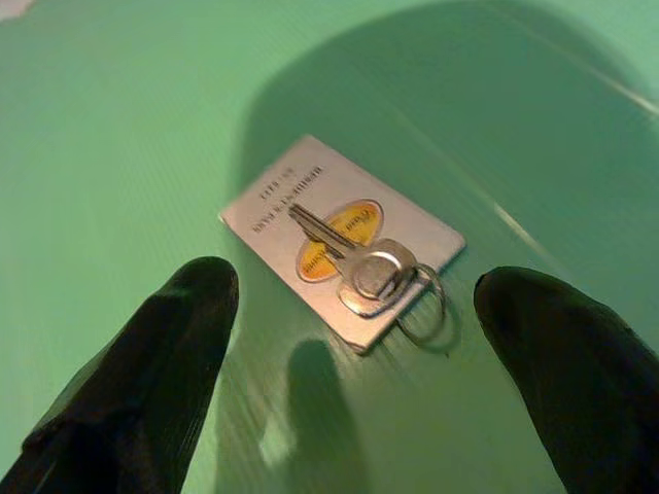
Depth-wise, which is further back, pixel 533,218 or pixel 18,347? Pixel 18,347.
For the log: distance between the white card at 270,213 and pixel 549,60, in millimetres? 119 millimetres.
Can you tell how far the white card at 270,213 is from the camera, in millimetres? 153 millimetres.
